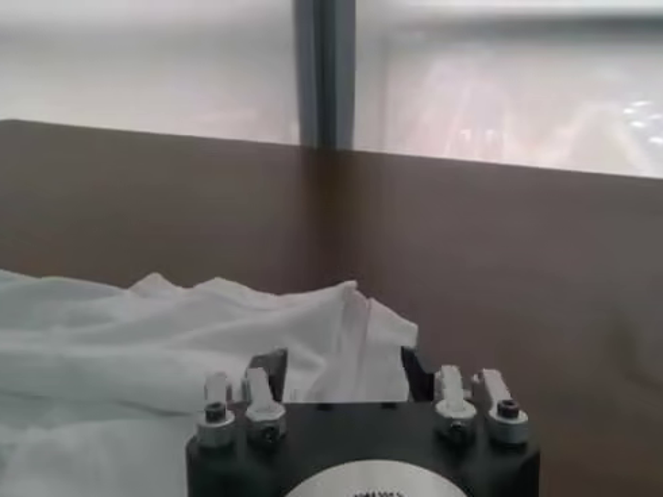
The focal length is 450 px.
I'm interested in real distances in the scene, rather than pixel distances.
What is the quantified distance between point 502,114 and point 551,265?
1.275ft

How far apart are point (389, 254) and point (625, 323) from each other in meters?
0.18

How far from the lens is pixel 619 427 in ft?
0.80

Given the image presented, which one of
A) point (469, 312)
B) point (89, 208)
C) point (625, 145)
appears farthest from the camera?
point (625, 145)

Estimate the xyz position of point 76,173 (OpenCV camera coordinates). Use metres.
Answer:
(-0.316, -0.093, 0.550)

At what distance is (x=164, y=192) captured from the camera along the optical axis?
0.50 meters

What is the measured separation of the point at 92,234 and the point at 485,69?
0.56m

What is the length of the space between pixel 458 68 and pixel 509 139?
13.5 centimetres

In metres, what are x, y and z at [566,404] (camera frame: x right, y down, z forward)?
(0.134, 0.089, 0.254)

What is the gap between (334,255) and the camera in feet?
1.26

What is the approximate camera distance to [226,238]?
1.345 ft

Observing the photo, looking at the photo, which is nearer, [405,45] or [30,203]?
[30,203]

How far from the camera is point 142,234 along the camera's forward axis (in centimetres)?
41.9

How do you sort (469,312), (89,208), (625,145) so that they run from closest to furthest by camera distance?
(469,312), (89,208), (625,145)

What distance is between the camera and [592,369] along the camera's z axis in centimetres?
27.6

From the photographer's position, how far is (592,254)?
37.6 centimetres

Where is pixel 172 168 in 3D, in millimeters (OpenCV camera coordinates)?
(-200, -100, 559)

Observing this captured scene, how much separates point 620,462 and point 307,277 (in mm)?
228

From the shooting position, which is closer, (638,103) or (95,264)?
(95,264)

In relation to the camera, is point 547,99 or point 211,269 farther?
point 547,99

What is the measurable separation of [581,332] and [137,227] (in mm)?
386

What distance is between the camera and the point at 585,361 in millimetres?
282

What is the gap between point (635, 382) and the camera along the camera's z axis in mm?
268
